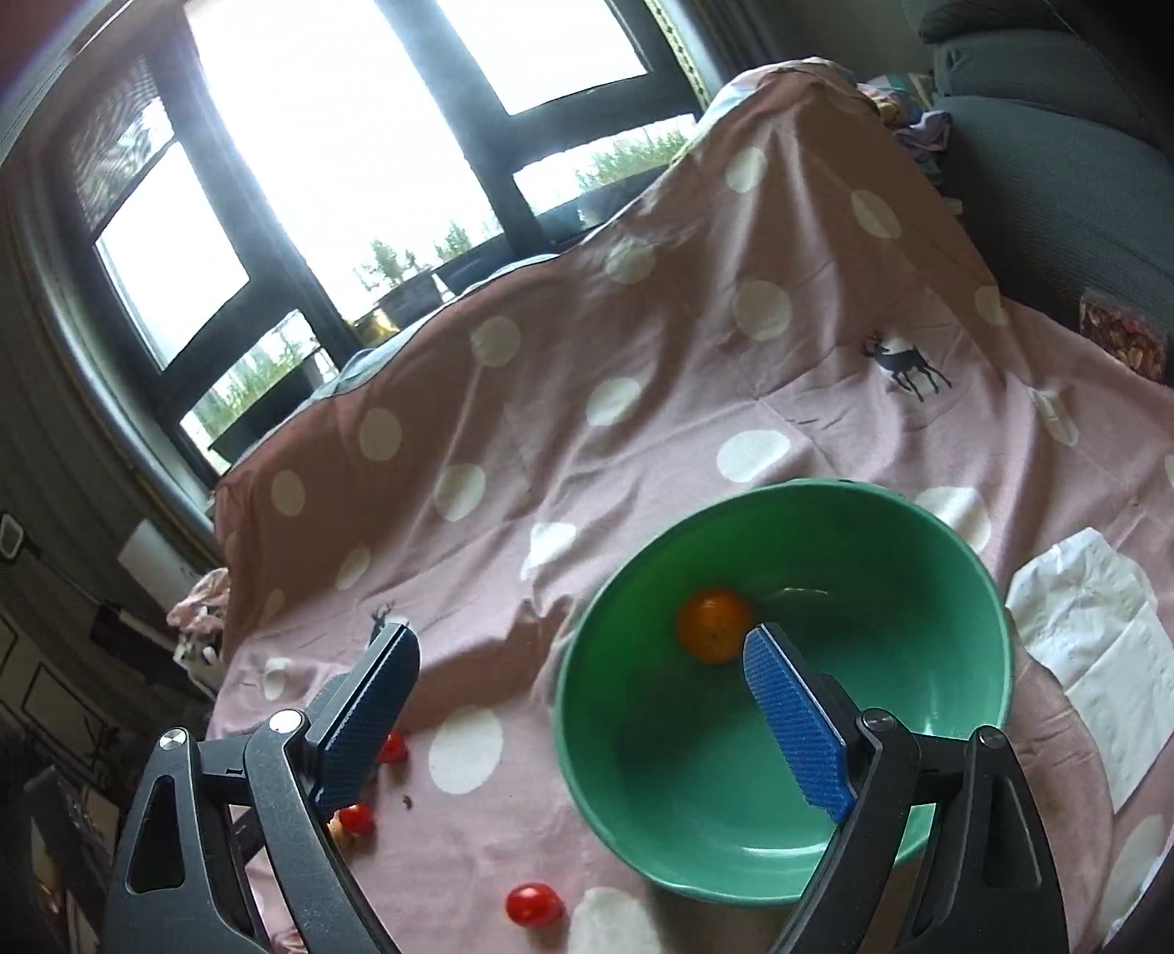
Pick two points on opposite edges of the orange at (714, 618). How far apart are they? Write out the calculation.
Real size ≈ 4.2 cm
Edges: (697, 659), (727, 589)
Size in the image = √((727 − 697)² + (659 − 589)²) = 76 px
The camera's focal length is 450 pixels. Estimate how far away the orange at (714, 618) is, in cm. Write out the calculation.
Distance = focal length × real size ÷ size in the image = 450 × 4.2 ÷ 76 = 24.9 cm
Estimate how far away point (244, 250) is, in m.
0.793
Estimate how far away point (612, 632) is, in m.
0.234
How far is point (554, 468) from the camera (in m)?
0.470
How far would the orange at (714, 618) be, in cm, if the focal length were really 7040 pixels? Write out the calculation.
Distance = focal length × real size ÷ size in the image = 7040 × 4.2 ÷ 76 = 389.1 cm
